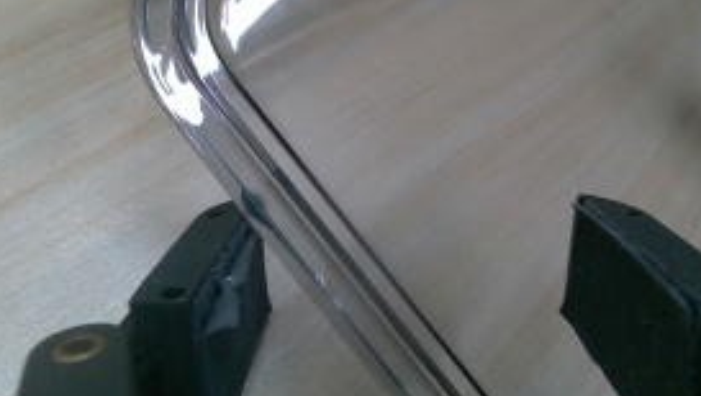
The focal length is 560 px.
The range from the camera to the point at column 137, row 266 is 0.106 m.
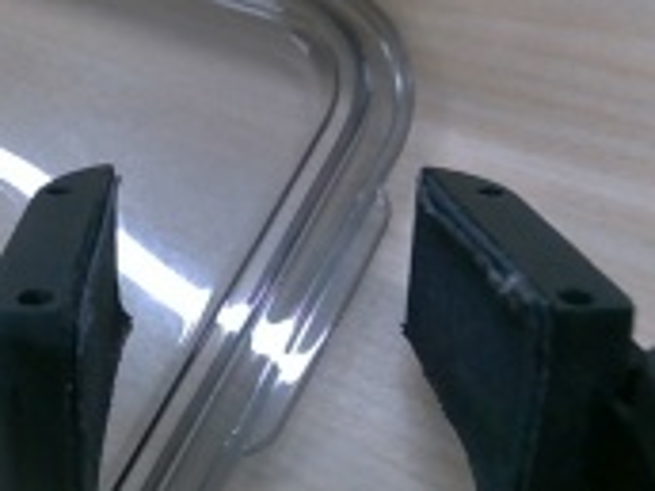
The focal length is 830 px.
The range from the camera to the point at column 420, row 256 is 0.099 m.
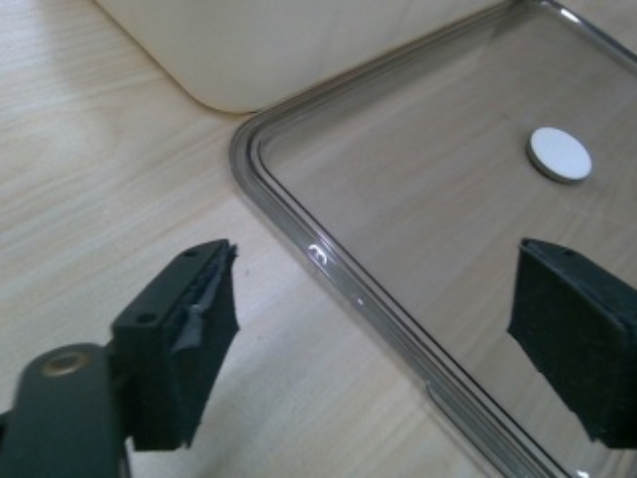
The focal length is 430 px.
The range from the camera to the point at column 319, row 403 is 0.142 m.
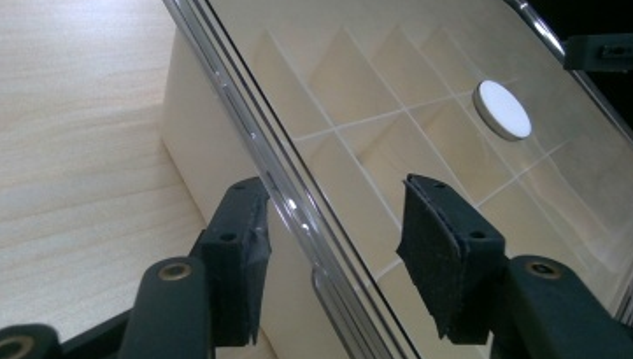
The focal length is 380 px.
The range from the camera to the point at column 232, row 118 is 0.096 m.
